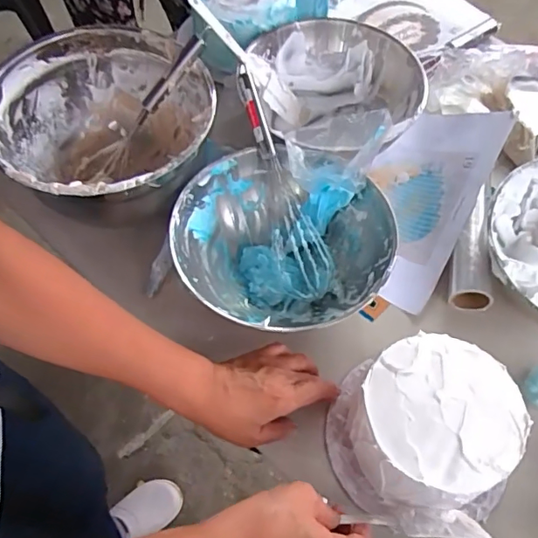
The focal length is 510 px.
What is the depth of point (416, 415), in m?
0.468
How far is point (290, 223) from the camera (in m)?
0.592
